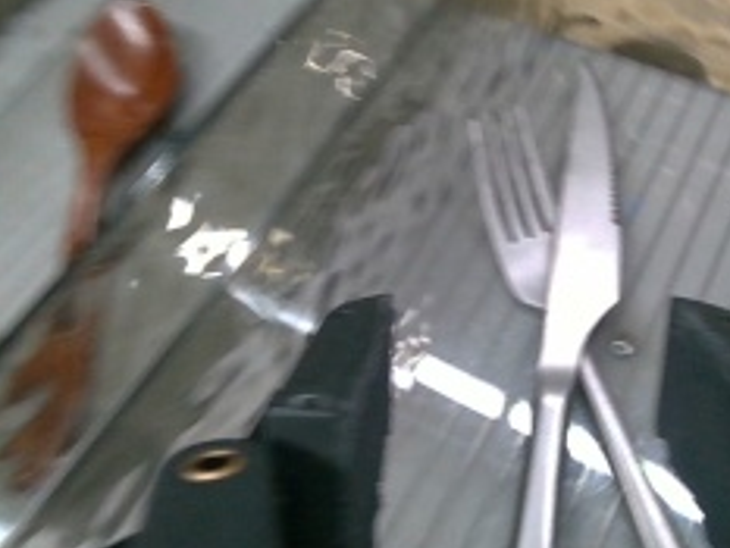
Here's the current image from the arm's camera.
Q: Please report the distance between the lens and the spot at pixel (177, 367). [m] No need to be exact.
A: 0.20 meters
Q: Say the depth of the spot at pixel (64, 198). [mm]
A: 262 millimeters
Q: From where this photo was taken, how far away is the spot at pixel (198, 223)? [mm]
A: 178 millimeters
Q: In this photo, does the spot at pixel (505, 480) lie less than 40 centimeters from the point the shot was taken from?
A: yes
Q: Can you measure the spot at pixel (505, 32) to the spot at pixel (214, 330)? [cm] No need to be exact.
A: 15 centimeters
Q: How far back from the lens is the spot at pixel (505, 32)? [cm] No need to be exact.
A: 25 centimeters
